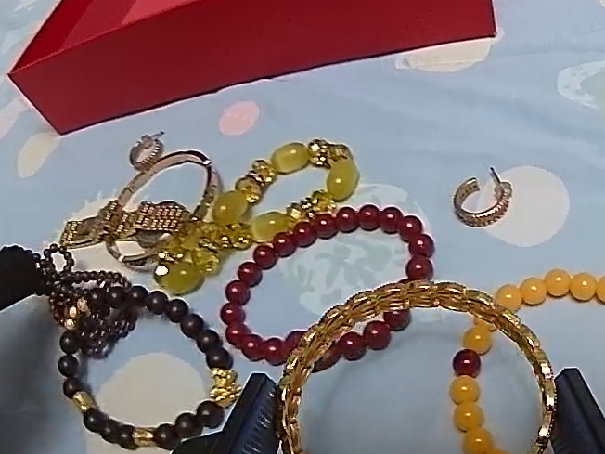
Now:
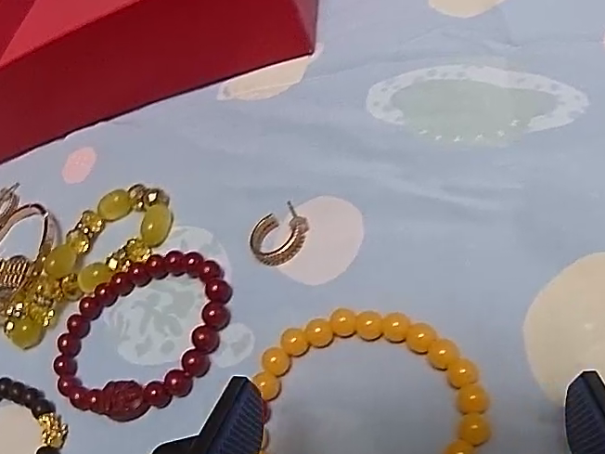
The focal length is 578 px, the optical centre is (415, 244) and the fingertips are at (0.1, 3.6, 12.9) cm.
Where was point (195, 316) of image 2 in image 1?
[394, 269]
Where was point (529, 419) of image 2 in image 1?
out of view
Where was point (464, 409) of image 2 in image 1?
out of view
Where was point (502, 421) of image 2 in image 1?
out of view
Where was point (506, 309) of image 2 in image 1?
out of view
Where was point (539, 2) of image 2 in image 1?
out of view
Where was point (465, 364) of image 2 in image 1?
out of view
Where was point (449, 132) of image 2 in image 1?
out of view
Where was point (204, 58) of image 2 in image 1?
[375, 29]
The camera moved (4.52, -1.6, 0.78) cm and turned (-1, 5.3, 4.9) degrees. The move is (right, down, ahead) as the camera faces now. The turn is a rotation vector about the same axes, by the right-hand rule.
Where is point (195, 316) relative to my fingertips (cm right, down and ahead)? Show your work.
In image 1: (394, 269)
Lens distortion: too large to triangulate
Estimated depth ≈ 16.7 cm
Right of the camera ≈ -6.7 cm
Down from the camera ≈ 2.2 cm
Offset = (right, down, depth) - fingertips = (-6.7, 2.2, 16.7) - (0.1, 3.6, 12.9) = (-6.8, -1.4, 3.8) cm
Between the fingers? no
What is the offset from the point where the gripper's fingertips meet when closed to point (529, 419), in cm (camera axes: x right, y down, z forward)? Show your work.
In image 1: out of view, so can't triangulate
Estimated depth ≈ 13.3 cm
Right of the camera ≈ 2.8 cm
Down from the camera ≈ 4.2 cm
Offset = (right, down, depth) - fingertips = (2.8, 4.2, 13.3) - (0.1, 3.6, 12.9) = (2.7, 0.6, 0.4) cm
Between the fingers? maybe
